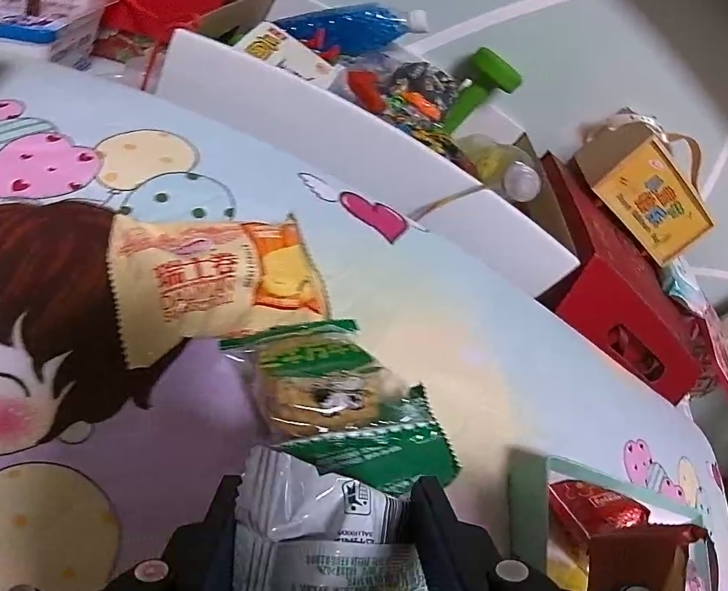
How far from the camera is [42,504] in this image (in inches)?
4.23

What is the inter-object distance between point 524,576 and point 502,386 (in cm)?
21.9

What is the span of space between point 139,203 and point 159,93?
166 mm

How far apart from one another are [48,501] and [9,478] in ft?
0.06

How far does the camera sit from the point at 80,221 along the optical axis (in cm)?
18.2

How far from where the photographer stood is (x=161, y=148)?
0.24 meters

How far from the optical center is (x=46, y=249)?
164 millimetres

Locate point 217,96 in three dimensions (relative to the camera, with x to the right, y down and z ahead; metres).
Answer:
(-0.109, -0.160, 0.312)

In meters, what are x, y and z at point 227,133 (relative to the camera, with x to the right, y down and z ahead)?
(-0.090, -0.114, 0.283)

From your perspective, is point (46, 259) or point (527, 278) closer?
point (46, 259)

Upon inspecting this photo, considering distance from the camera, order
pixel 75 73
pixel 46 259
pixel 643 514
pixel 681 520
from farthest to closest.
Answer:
pixel 681 520 > pixel 75 73 > pixel 643 514 > pixel 46 259

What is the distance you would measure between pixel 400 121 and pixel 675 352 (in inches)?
18.32

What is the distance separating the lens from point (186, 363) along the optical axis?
0.564 feet

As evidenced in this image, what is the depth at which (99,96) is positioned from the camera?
0.797 ft

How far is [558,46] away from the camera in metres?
0.51

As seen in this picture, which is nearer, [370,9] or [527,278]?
[527,278]

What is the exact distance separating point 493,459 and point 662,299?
0.49 meters

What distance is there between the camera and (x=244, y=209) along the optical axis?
242 millimetres

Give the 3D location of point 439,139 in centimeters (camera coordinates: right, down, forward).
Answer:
(9.2, -18.9, 51.3)

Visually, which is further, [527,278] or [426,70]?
[426,70]

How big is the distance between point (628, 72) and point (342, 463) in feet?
2.17

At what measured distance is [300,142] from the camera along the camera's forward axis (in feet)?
1.10

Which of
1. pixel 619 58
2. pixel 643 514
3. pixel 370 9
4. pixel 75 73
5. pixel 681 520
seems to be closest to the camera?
pixel 643 514
